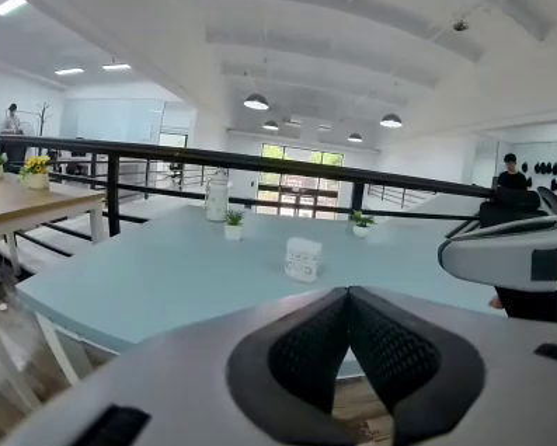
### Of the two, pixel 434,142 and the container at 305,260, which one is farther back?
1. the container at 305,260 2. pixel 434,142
2

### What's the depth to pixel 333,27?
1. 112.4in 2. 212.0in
1

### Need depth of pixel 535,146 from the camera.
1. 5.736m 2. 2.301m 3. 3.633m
2

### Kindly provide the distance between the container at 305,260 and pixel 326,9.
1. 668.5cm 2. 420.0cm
2

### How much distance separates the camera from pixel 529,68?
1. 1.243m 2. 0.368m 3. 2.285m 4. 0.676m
1

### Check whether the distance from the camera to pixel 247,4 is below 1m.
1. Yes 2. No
2

